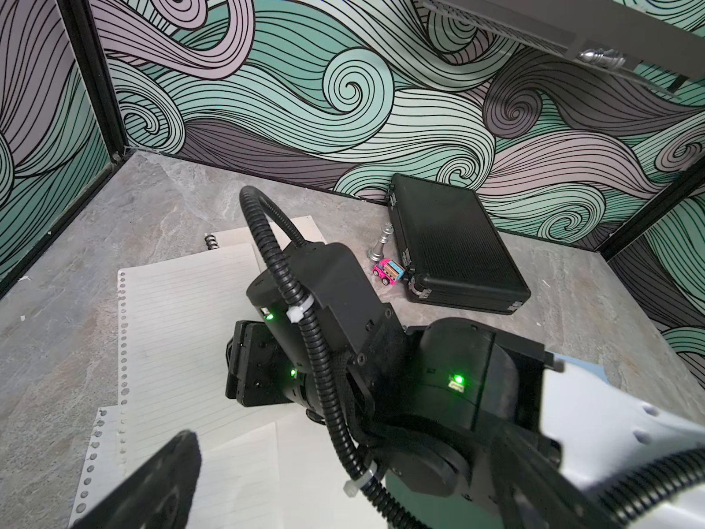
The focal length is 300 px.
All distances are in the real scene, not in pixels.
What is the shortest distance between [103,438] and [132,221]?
0.307 meters

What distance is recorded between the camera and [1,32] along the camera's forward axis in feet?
1.185

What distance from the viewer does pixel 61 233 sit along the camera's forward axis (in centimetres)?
43.7

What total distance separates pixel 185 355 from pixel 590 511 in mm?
392

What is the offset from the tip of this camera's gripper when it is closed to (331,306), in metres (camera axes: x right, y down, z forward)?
(-0.007, -0.033, 0.049)

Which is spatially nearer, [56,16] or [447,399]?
[447,399]

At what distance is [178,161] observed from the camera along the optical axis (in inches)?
23.00

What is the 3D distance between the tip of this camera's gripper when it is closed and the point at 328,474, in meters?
0.273

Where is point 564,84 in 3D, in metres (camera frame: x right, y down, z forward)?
(0.393, -0.313, 0.571)

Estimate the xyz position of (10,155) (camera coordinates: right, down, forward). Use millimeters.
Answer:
(-468, -140, 392)

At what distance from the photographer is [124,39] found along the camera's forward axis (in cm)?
48.8

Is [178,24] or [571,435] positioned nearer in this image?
[571,435]

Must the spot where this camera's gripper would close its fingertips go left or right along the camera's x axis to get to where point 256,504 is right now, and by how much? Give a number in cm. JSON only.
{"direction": "left", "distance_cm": 9.2}

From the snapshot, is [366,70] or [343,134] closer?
[366,70]

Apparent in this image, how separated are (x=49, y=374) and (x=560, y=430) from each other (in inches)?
17.84

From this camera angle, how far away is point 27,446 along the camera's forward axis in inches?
10.42

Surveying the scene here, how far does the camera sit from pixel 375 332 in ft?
0.538

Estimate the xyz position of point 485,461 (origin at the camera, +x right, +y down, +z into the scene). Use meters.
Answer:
(0.055, 0.076, 0.122)

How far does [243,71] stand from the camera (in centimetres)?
53.0

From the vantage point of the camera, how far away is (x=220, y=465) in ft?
0.967

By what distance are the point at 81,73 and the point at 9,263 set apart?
0.316m

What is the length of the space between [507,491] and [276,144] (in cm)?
64.5

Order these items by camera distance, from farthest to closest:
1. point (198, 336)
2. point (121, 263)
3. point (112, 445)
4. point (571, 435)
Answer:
point (121, 263)
point (198, 336)
point (112, 445)
point (571, 435)

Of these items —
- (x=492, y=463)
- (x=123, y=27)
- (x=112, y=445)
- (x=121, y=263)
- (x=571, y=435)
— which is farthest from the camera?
(x=123, y=27)

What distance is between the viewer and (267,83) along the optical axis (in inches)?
21.45

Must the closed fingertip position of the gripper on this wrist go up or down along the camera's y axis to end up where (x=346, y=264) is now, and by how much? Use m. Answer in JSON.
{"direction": "up", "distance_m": 0.052}

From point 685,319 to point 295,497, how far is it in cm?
86.7
